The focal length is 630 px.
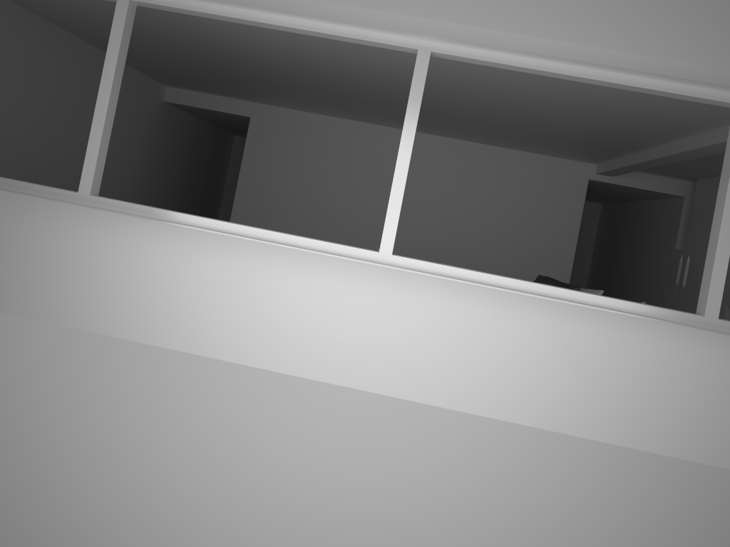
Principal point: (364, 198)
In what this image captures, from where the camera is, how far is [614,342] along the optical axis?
4026mm

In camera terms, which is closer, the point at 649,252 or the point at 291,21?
the point at 291,21

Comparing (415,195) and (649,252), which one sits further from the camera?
(649,252)

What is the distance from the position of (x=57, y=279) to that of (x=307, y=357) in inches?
71.0

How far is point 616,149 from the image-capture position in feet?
25.5

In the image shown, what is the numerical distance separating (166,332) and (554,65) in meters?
3.05

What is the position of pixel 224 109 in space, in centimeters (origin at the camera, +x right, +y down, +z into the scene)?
(-218, -138, 976)

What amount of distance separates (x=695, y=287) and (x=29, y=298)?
785 cm

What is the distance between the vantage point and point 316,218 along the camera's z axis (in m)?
9.60

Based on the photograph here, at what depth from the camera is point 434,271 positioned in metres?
3.81

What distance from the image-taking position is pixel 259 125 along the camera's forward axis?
9707mm

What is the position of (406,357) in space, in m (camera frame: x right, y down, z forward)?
(0.27, 1.04, 4.12)

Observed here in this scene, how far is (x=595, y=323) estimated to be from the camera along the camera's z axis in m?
4.04

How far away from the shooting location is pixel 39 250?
14.2ft

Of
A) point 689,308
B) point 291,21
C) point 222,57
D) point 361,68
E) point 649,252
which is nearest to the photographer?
point 291,21

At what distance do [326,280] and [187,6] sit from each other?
1977mm

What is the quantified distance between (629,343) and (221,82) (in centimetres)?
627

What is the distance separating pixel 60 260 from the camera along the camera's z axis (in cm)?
430

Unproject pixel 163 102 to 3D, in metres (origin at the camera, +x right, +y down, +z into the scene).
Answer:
(-3.15, -1.49, 9.82)

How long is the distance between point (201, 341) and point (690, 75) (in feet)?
12.0

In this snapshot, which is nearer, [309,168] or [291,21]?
[291,21]

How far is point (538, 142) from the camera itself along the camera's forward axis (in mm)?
8304

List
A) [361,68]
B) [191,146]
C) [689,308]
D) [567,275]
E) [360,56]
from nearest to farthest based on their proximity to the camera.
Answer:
[360,56]
[361,68]
[689,308]
[567,275]
[191,146]
